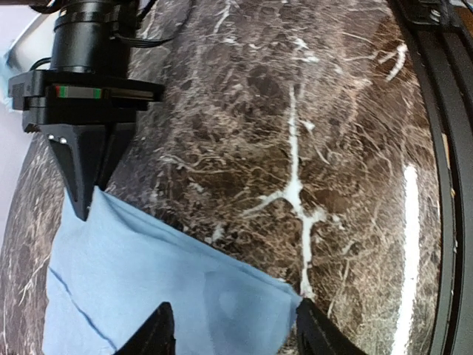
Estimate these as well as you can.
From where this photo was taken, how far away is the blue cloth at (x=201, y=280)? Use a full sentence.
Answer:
The distance between the lens and the blue cloth at (x=201, y=280) is 16.2 centimetres.
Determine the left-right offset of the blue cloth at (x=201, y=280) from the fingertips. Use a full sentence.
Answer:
The left-right offset of the blue cloth at (x=201, y=280) with respect to the end effector is 2.2 centimetres to the left.
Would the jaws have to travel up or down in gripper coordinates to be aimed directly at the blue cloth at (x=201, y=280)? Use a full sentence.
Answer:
For pointing at the blue cloth at (x=201, y=280), the required vertical shift in the gripper's frame is down.
